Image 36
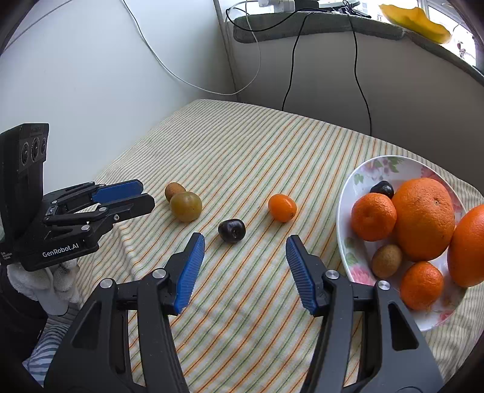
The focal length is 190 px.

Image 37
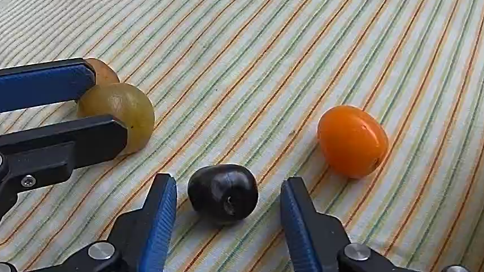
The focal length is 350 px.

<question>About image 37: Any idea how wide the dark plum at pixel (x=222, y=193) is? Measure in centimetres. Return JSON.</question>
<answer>{"answer_cm": 2.3}</answer>
